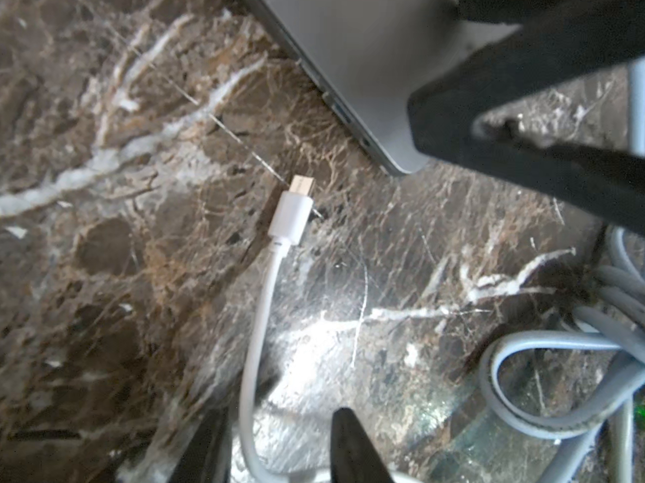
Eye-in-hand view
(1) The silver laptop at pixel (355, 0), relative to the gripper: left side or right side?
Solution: Right
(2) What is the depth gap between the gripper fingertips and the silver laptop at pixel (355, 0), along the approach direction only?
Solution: 7.0 centimetres
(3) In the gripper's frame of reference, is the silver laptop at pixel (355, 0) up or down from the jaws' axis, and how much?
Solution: Up: 10.3 centimetres
